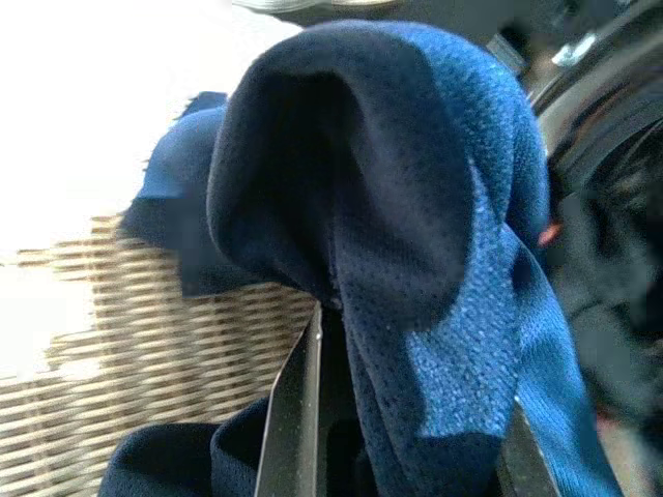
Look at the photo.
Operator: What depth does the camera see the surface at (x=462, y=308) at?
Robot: 6.1 cm
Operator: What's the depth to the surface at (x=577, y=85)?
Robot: 21.8 cm
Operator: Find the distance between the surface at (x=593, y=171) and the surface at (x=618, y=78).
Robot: 6.3 cm
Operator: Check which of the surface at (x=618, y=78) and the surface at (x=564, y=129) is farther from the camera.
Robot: The surface at (x=564, y=129)
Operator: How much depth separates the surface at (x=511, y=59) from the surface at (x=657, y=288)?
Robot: 4.0 cm
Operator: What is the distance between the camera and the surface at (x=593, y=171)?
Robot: 25.8 cm
